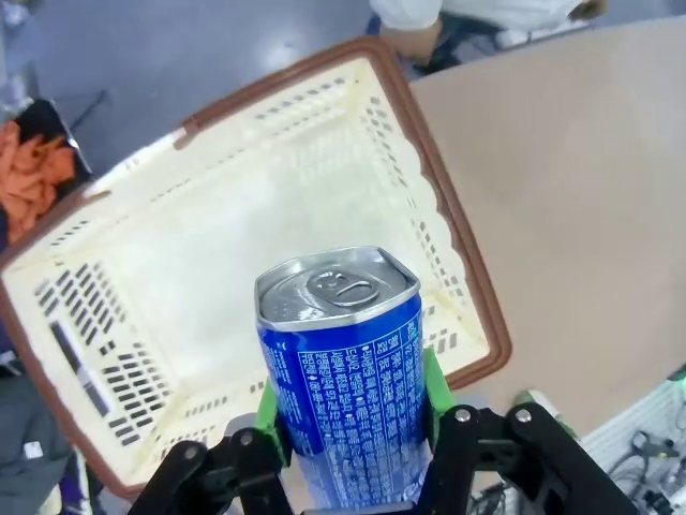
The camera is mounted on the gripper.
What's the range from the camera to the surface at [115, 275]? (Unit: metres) 0.445 m.
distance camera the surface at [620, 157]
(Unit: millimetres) 443 mm.
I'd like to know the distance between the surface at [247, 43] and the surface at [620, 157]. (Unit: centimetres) 125.2 cm.
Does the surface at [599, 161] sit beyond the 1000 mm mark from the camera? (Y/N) N.
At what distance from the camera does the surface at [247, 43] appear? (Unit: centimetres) 121.9 cm.
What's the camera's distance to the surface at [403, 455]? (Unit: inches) 4.7 in.
